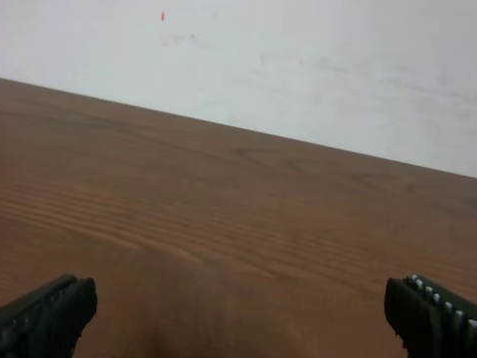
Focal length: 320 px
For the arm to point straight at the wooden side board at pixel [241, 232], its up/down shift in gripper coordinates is 153 millimetres down.
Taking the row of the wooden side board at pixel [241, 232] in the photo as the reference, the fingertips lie below it.
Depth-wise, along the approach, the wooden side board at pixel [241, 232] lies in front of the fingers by 249 millimetres.
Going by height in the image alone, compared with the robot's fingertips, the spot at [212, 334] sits lower.
